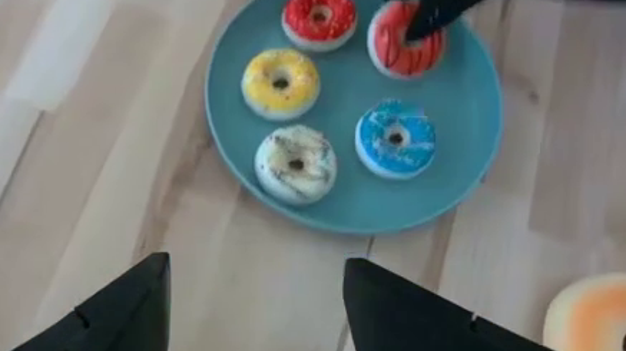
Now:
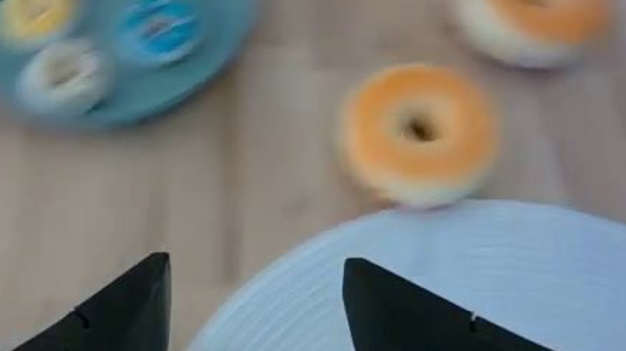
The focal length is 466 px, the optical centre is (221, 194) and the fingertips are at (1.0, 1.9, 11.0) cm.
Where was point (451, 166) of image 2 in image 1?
out of view
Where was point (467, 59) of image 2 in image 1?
out of view
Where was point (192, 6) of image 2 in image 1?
[433, 132]
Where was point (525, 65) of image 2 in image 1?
out of view
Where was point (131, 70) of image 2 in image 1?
[352, 170]
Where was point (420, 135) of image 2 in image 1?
out of view
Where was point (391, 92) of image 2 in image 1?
out of view
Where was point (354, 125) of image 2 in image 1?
[570, 326]
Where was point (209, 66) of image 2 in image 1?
[433, 207]
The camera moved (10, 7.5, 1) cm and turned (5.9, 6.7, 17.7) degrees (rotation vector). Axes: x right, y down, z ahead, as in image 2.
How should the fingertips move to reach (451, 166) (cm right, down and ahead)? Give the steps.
In image 1: out of view, so can't triangulate
Depth ~ 22.5 cm
Right of the camera = (x - centre x) * depth / focal length = (451 - 221) * 22.5 / 466 = 11.1 cm
Down from the camera = (y - centre y) * depth / focal length = (166 - 194) * 22.5 / 466 = -1.4 cm
Offset = (right, down, depth) - fingertips = (11.1, -1.4, 22.5) - (1.0, 1.9, 11.0) = (10.1, -3.3, 11.5) cm
Is that point where the fingertips would close? no
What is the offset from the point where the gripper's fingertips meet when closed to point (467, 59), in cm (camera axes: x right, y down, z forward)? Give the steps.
In image 1: out of view, so can't triangulate
Depth ~ 28.6 cm
Right of the camera ~ 15.3 cm
Down from the camera ~ -8.4 cm
Offset = (right, down, depth) - fingertips = (15.3, -8.4, 28.6) - (1.0, 1.9, 11.0) = (14.3, -10.3, 17.6) cm
Is that point where the fingertips would close? no
